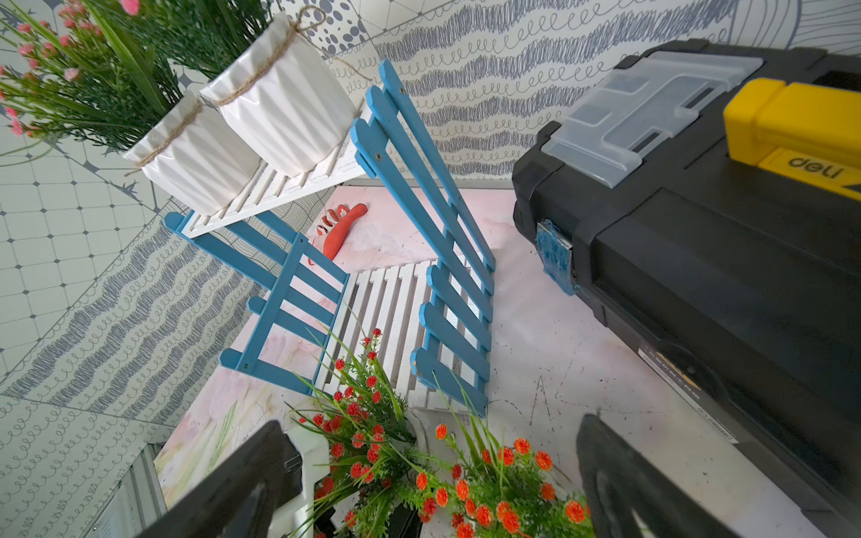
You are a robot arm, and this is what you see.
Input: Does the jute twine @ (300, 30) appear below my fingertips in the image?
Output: No.
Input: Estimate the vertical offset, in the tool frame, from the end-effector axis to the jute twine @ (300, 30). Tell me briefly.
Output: 13.3 cm up in the tool frame.
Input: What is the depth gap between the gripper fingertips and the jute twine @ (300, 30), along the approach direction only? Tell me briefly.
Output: 21.1 cm along the approach axis.
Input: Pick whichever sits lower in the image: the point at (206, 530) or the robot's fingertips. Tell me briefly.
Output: The point at (206, 530) is lower in the image.
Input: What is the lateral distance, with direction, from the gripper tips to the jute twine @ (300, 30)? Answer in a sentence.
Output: That's 9.7 cm to the left.
